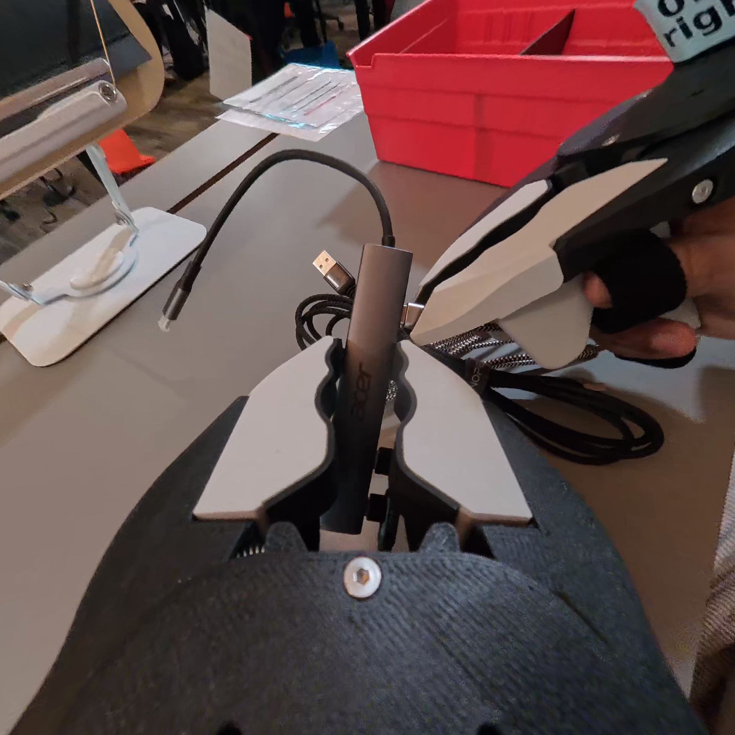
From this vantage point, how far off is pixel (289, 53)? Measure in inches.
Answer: 85.3 in
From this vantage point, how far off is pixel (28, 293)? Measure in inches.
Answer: 13.3 in
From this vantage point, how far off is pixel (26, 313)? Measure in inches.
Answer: 13.7 in
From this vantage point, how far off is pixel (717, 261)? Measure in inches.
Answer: 4.3 in
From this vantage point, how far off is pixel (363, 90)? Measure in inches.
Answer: 12.7 in
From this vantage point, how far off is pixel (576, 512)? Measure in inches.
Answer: 2.5 in
